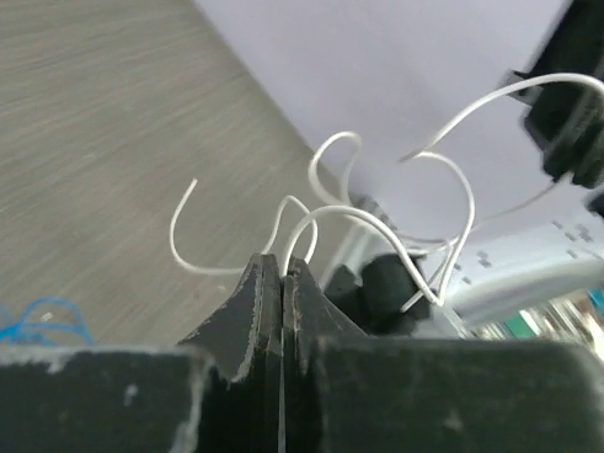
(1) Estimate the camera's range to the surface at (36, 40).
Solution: 19 inches.
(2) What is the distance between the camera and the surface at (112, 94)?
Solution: The depth is 21 inches.
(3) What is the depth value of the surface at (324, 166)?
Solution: The depth is 32 inches.
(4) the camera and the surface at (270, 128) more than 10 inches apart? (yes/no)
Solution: yes
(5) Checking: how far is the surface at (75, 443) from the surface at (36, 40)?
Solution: approx 23 inches
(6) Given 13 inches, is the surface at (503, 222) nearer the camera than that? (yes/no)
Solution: no
